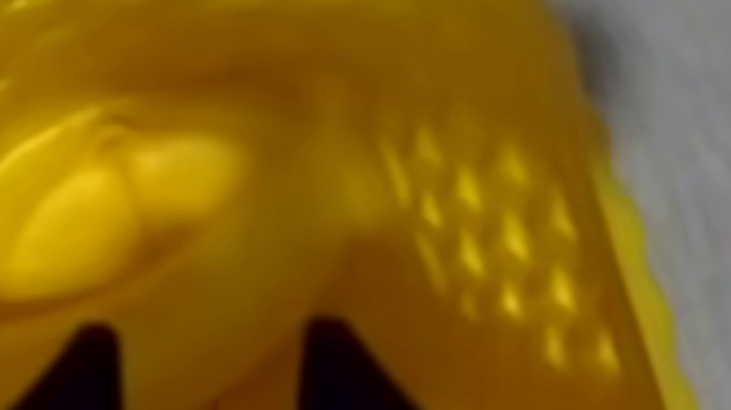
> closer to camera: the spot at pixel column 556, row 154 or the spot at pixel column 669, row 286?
The spot at pixel column 556, row 154 sits closer.
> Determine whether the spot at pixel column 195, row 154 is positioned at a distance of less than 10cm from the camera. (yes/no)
no
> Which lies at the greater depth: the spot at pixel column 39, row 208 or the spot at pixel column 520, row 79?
The spot at pixel column 39, row 208, I'd say.
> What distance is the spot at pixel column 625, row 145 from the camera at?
25.3cm.
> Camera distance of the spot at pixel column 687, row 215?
Roughly 25.3cm from the viewpoint.
